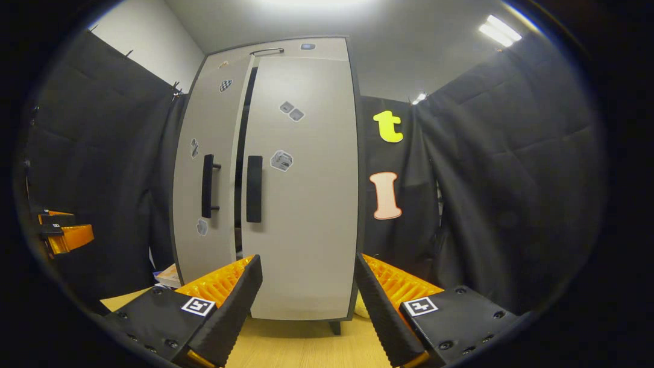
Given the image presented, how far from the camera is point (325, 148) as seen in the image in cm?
41.5

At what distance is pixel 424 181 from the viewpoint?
1091 mm

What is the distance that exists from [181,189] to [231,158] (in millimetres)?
211

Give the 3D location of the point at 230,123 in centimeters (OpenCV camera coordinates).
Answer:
(-23.2, -16.5, 40.5)

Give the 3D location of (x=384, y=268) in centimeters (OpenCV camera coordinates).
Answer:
(4.2, 6.7, 12.0)

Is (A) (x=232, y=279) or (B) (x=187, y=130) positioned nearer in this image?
(A) (x=232, y=279)

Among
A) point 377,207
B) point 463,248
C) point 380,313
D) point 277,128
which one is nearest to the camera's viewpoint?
point 380,313

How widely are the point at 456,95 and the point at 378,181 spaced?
30.78 inches

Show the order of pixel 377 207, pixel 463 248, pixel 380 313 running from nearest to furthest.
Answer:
pixel 380 313, pixel 463 248, pixel 377 207

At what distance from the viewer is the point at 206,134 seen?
0.420m

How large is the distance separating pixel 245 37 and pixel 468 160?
2.208 meters

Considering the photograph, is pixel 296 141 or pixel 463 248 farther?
pixel 463 248

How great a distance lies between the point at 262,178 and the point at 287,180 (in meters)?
0.054

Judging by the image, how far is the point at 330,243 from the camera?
40.6 centimetres

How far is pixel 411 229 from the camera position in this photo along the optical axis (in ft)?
3.520

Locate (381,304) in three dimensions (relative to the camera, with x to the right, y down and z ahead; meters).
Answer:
(0.032, 0.075, 0.083)

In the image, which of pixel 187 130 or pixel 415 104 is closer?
pixel 187 130

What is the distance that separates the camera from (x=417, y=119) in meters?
1.223

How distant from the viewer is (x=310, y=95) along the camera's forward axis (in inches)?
16.45

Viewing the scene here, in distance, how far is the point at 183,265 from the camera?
1.358 ft

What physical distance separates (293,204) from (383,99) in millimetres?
1344

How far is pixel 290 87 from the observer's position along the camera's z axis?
41.2 cm

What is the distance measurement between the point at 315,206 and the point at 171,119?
1.264 m
